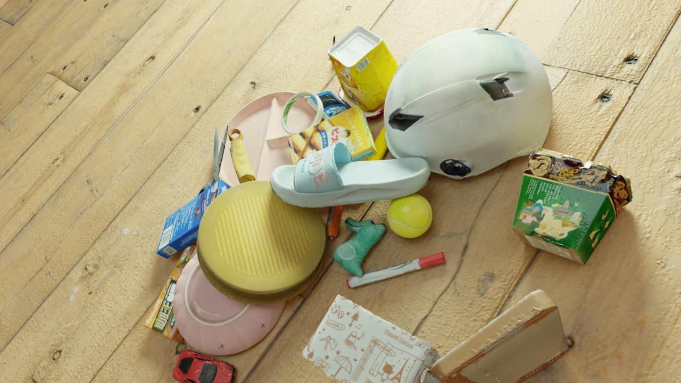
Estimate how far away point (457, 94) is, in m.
0.651
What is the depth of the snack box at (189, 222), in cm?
86.3
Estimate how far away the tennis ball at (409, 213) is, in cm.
70.3
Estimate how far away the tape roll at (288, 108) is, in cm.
88.1
